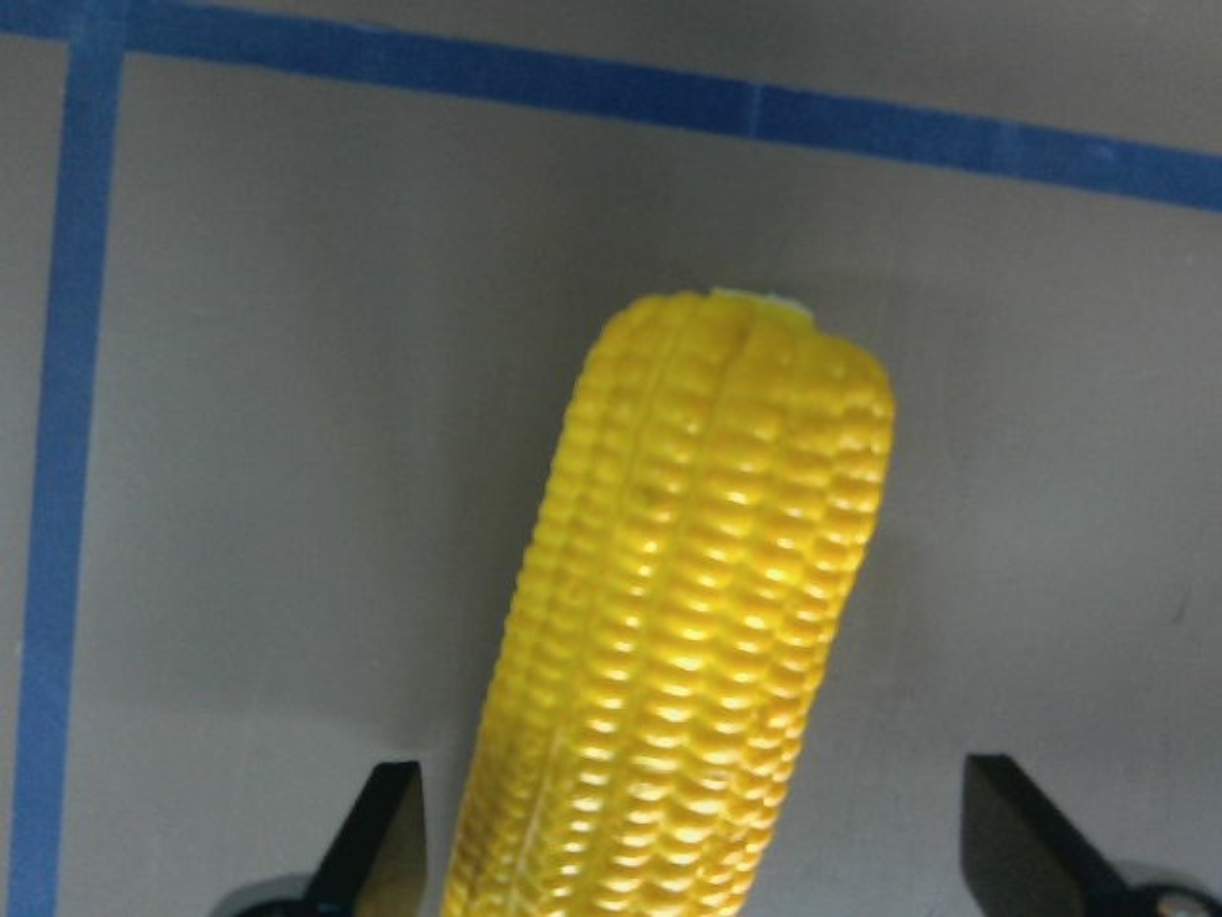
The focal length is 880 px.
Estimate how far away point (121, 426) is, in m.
0.162
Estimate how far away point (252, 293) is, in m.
0.160
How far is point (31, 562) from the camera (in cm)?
16.5
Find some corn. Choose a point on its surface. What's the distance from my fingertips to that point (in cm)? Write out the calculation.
Where the fingertips would meet: at (684, 779), depth ≈ 16.0 cm
Corn: at (711, 507), depth ≈ 11.7 cm
Ahead = object depth - fingertip depth = 11.7 - 16.0 = -4.3 cm
Right of the fingertips ≈ 0.0 cm
Down from the fingertips ≈ -5.2 cm
Total distance = √(ahead² + right² + down²) = √((-4.3)² + 0.0² + (-5.2)²) = 6.7 cm
